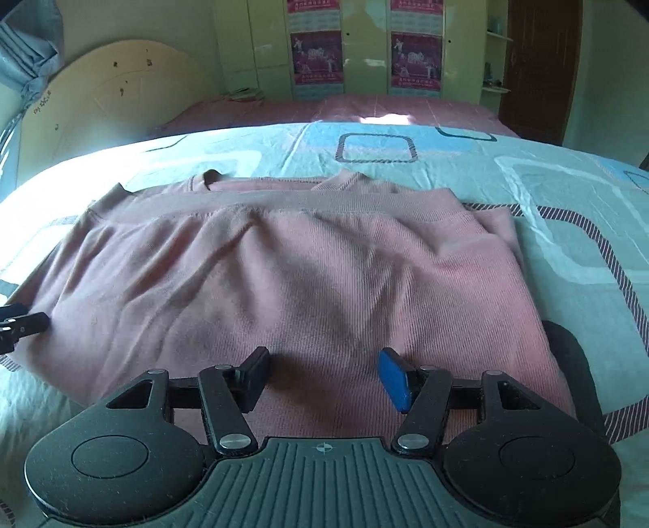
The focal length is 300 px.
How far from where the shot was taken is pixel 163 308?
0.187m

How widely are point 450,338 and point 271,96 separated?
2.579 m

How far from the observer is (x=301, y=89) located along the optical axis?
2090 mm

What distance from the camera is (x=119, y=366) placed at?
16.5 cm

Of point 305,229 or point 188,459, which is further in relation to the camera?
point 305,229

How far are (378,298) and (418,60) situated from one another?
7.854 ft

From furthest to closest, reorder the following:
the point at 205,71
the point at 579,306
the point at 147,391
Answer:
1. the point at 205,71
2. the point at 579,306
3. the point at 147,391

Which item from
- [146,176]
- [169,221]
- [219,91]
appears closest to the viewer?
[169,221]

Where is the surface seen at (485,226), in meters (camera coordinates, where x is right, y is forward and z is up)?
(0.145, 0.242, 0.049)

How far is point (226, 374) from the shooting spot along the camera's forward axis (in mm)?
98

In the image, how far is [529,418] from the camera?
2.20 inches

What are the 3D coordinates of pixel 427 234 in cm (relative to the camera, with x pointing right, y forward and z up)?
(8.7, 24.1, 3.8)

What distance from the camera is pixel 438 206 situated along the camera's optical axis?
0.851ft

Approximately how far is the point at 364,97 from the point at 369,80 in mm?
651

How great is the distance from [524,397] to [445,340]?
0.108m

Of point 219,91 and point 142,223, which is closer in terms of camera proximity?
point 142,223

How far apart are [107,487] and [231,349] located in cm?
13.4

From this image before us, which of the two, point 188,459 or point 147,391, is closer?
point 188,459

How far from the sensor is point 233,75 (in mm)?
2053

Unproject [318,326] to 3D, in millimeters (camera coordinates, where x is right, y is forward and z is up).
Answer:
(-3, 178, -27)

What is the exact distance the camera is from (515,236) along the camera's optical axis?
22.3cm

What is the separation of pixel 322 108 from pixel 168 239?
144.0cm

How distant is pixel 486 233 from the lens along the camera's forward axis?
0.219 meters
